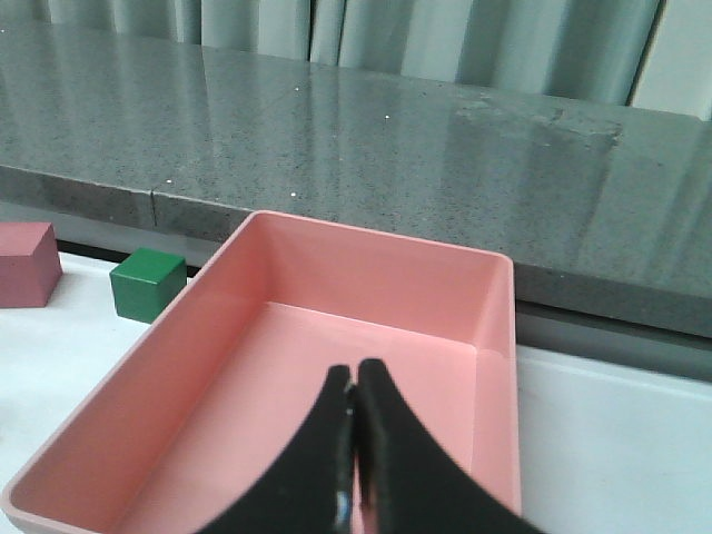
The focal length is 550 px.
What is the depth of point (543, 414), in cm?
46.3
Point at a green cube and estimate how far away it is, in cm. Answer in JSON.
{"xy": [149, 278], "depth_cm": 49.5}
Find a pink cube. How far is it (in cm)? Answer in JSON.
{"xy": [30, 269], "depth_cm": 50.1}
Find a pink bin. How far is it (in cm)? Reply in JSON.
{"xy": [300, 295], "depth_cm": 54.2}
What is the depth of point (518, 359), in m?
0.52
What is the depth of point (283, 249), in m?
0.52
